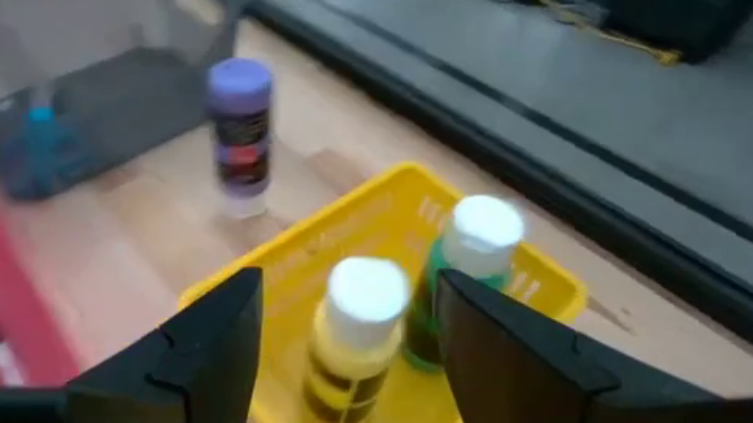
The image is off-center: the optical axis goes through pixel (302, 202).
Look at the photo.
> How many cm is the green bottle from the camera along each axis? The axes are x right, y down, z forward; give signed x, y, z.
(6.8, 1.5, 19.2)
